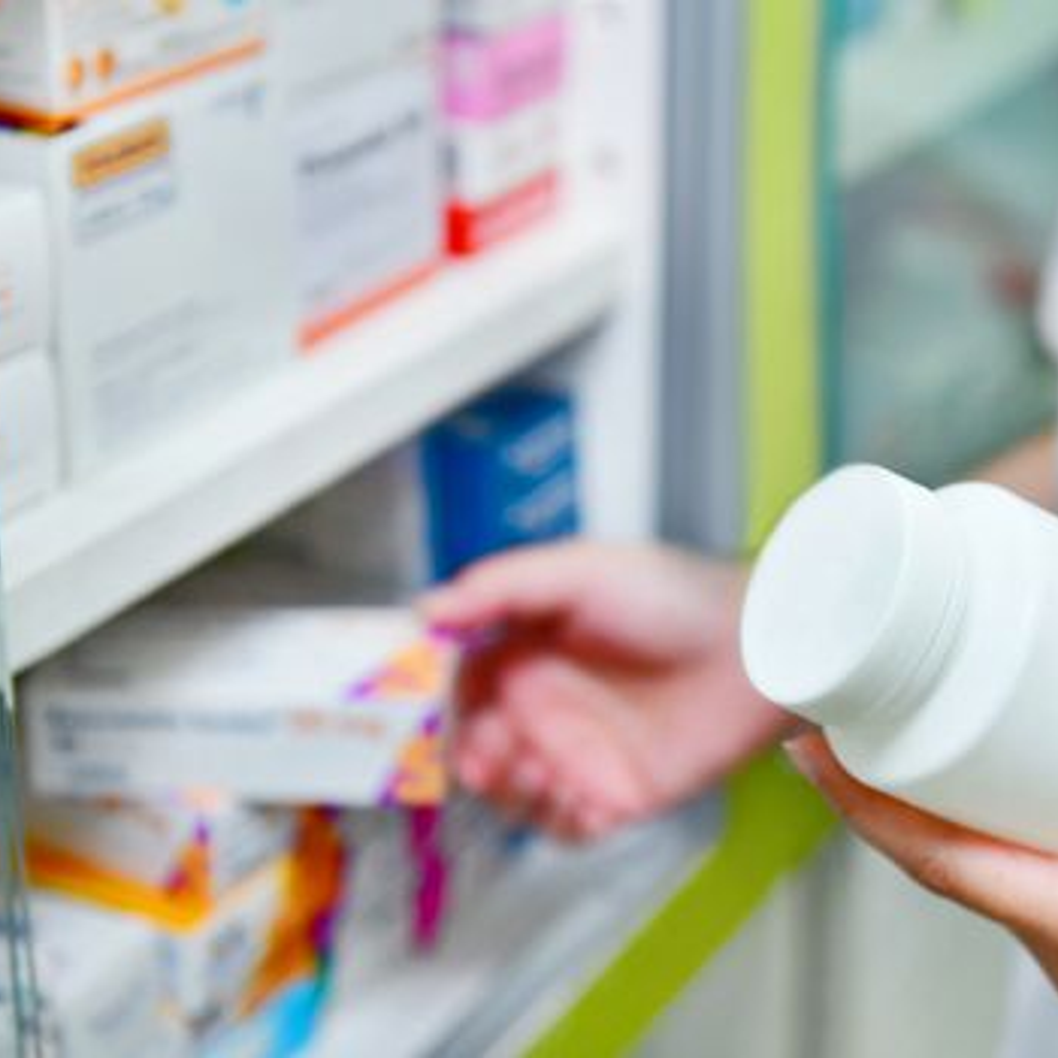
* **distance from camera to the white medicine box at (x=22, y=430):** 29.2 inches
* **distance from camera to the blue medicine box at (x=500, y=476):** 36.8 inches
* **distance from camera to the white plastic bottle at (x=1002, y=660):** 26.2 inches
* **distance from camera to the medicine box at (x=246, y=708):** 32.6 inches
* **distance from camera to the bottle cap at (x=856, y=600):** 26.2 inches
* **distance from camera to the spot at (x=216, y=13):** 30.8 inches
